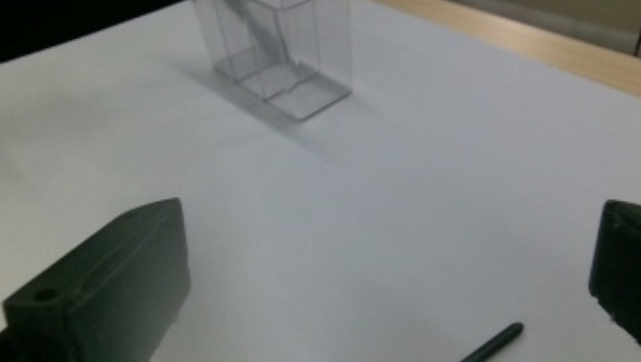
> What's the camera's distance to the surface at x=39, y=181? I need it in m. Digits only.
0.296
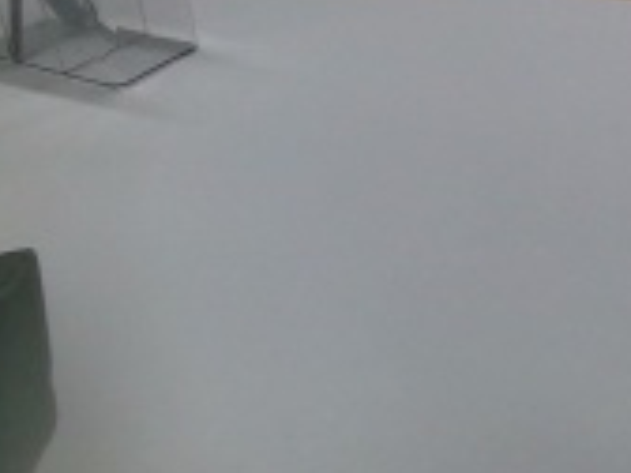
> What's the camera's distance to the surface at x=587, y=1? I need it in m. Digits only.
0.423
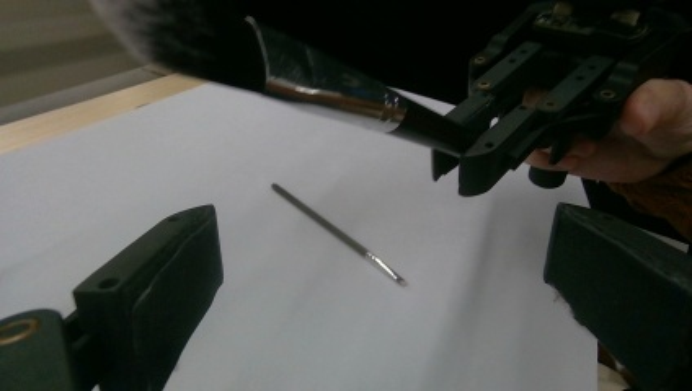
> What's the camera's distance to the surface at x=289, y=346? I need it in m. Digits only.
0.210
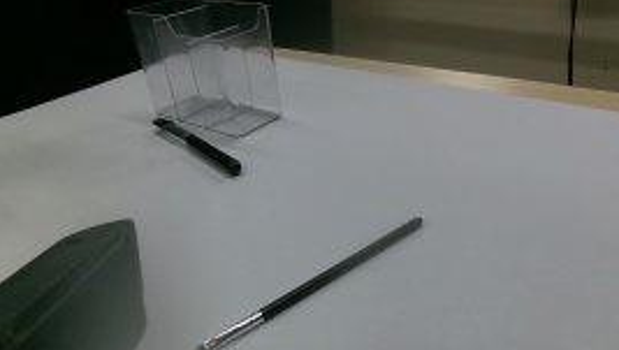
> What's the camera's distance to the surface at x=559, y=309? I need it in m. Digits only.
0.225
